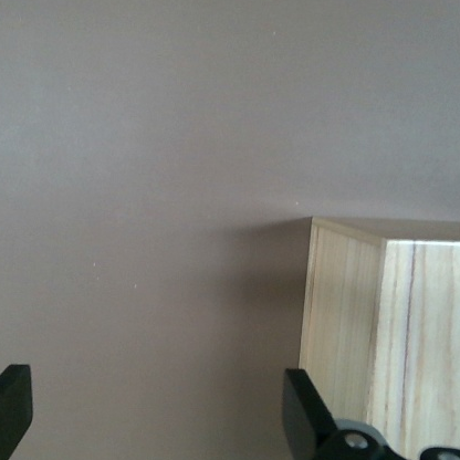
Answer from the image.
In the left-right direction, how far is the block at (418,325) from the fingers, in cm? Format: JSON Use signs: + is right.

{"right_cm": 24.0}

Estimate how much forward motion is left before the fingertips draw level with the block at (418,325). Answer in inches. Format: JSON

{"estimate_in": 9.9}

